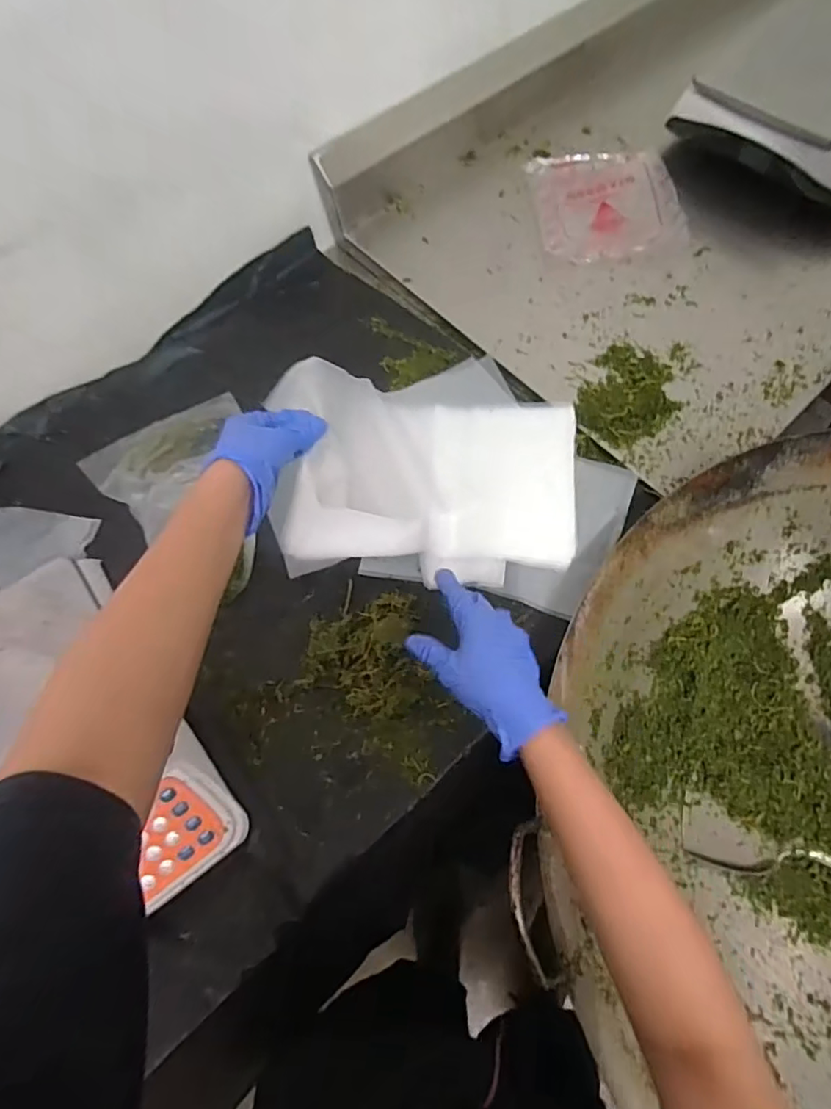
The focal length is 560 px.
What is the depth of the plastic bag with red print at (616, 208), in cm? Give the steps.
Edges: (533, 207), (681, 207)
Actual span ~ 22.4 cm
Span in pixels = 681 - 533 = 148 px
Depth = focal length * actual span / span in pixels = 560 * 22.4 / 148 = 84.8 cm
